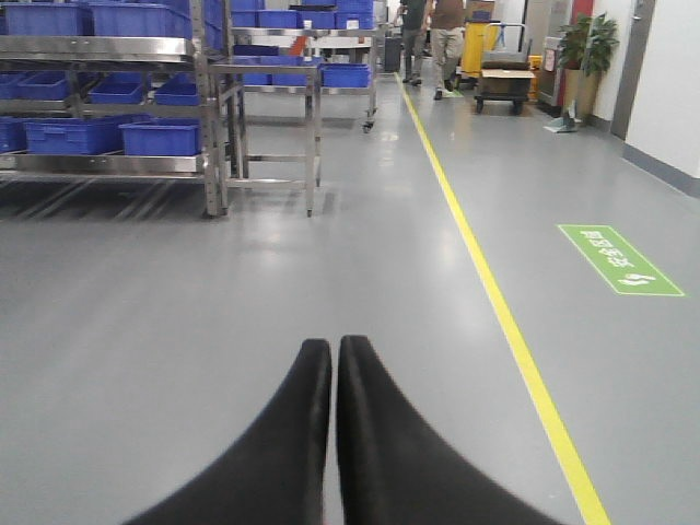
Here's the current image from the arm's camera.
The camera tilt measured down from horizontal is 25°.
